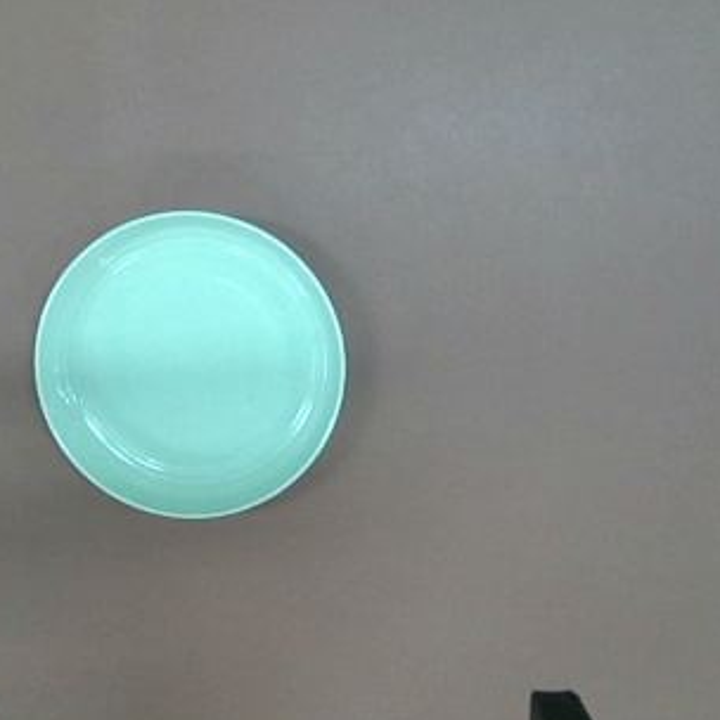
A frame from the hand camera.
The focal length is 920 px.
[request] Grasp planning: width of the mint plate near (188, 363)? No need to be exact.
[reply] about 200 mm
